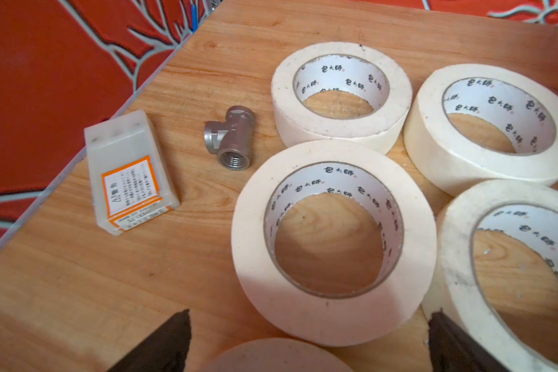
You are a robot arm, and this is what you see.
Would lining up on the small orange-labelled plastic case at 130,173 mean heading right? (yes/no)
no

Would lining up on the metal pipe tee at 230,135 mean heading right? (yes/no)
no

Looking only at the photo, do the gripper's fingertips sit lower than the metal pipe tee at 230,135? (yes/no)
Yes.

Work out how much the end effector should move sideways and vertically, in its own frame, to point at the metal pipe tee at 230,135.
The in-plane displacement from the gripper axis to the metal pipe tee at 230,135 amounts to 5.9 centimetres left and 3.7 centimetres up.

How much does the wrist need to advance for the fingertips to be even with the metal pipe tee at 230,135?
Moving straight along its axis, the tool tip reaches the level of the metal pipe tee at 230,135 after 12.5 centimetres.

